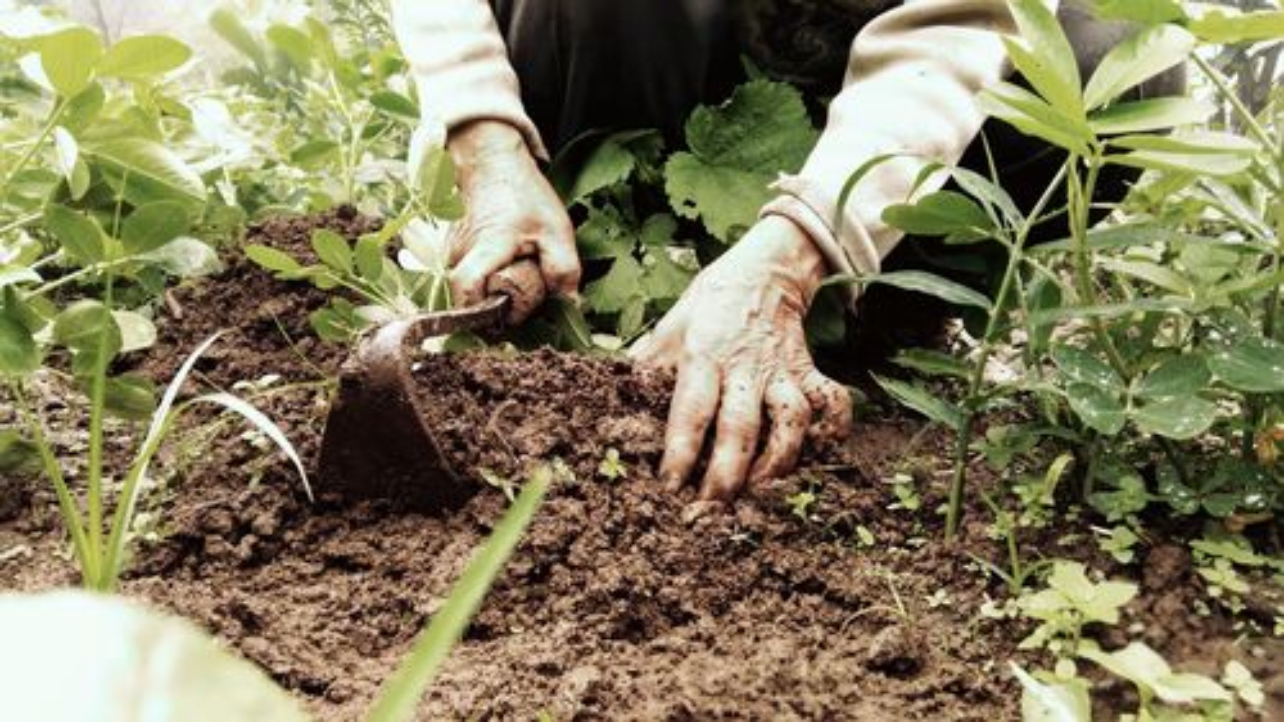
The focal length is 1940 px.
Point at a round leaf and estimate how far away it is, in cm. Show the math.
Pixel: (145, 57)
Edge pixels: (98, 65), (191, 50)
Apparent size = √((191 - 98)² + (65 - 50)²) = 94 px
Actual size ≈ 5.9 cm
Depth = focal length · actual size / apparent size = 1940 · 5.9 / 94 = 121.8 cm
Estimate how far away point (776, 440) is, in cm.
125.0
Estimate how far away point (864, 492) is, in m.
1.238
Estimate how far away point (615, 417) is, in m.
1.281
